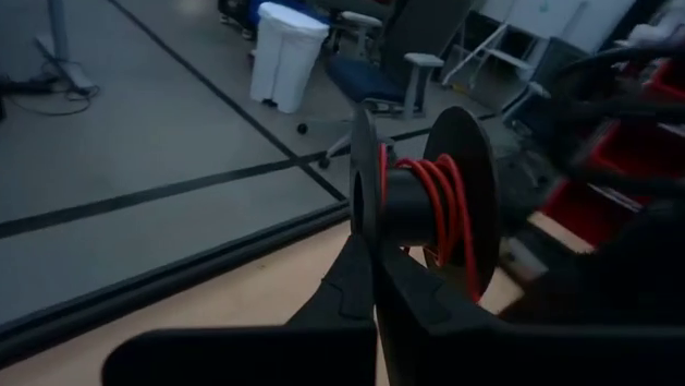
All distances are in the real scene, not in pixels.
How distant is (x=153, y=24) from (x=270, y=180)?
228.9 cm

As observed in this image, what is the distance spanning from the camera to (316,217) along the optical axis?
1.368 ft

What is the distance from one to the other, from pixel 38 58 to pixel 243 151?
4.360ft

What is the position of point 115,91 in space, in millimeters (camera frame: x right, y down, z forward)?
(-1301, -585, 2013)

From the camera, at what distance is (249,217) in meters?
1.538

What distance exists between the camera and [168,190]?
4.962 ft

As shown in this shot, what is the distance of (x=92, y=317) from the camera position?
0.246 m

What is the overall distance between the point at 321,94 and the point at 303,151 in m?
1.049

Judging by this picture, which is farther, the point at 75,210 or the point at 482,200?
the point at 75,210

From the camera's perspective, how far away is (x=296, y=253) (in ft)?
1.262

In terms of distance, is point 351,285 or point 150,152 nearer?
point 351,285

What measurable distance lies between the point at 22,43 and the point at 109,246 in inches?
70.21

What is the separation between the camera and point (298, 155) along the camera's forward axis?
210.0cm

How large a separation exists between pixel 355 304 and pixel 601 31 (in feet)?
15.090

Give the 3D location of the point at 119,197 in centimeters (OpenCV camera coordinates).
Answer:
(-88.5, 1.9, 138.9)

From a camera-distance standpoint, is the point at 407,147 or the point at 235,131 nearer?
the point at 235,131

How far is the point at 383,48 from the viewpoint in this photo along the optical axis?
2.093m

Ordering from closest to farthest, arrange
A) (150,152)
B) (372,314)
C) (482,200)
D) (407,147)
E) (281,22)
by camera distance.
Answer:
(372,314) < (482,200) < (150,152) < (281,22) < (407,147)

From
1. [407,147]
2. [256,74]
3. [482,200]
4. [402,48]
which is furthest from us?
[407,147]

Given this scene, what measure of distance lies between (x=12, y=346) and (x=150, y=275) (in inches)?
3.46

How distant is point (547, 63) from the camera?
2.905 m

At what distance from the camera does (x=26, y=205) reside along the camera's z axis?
122.7 centimetres

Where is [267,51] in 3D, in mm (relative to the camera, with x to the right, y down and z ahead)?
(-497, -932, 2328)
